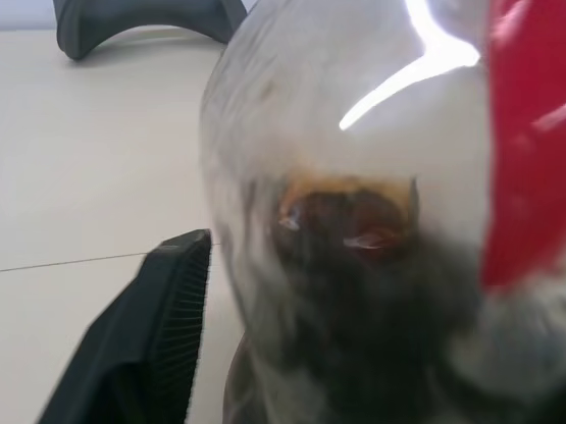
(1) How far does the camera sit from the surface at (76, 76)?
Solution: 345mm
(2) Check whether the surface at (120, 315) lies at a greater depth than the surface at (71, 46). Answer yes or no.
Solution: no
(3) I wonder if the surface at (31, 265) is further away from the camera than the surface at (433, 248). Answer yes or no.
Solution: yes
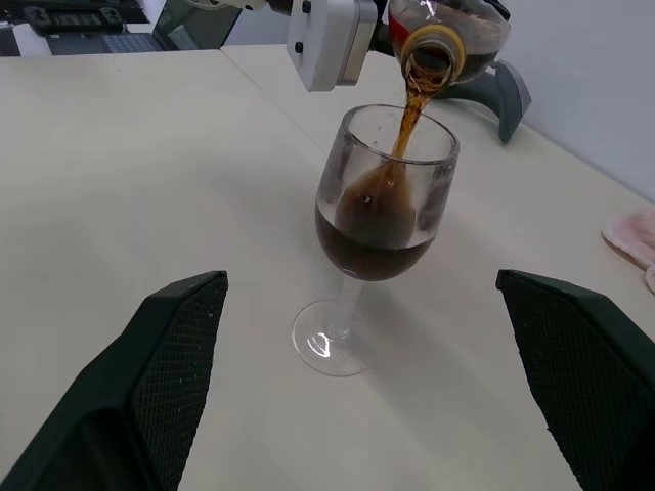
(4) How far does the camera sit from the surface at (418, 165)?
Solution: 178mm
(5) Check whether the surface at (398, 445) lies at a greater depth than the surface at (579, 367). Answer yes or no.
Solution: yes
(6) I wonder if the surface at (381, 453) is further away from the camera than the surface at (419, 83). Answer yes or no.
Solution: yes
